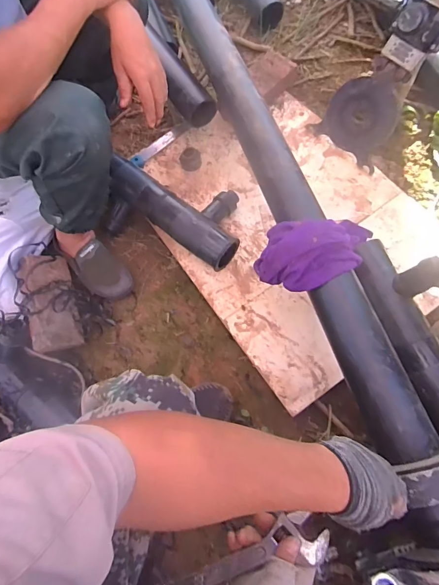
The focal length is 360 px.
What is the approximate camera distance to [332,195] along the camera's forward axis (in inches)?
35.64

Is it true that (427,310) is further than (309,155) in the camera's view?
No

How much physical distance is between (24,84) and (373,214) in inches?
30.51

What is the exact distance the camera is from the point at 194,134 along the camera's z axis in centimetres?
100.8

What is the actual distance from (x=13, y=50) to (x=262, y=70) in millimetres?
709

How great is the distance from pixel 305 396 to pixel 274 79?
2.722ft

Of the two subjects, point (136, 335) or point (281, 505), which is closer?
point (281, 505)

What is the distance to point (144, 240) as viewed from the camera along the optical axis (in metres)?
0.96

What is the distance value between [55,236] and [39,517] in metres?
0.80

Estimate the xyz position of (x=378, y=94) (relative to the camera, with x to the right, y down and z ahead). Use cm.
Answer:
(35.9, -45.0, 81.0)

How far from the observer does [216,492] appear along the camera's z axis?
31.6 centimetres

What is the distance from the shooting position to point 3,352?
0.83 meters

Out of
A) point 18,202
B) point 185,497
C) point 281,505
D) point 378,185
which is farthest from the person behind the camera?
point 378,185

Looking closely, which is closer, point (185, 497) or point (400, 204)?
point (185, 497)

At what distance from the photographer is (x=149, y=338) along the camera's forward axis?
0.88m

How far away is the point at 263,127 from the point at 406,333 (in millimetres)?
496

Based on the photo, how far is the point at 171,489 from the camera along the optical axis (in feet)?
0.99

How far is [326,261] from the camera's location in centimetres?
62.5

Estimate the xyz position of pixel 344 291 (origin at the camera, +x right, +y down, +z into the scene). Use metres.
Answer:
(0.205, -0.005, 0.619)

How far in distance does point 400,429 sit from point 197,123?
83.5 cm

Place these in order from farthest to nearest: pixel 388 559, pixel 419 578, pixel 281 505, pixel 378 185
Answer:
pixel 378 185 → pixel 388 559 → pixel 419 578 → pixel 281 505

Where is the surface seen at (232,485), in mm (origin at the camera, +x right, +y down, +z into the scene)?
(10, 162, 324)

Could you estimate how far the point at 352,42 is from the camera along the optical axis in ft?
3.37
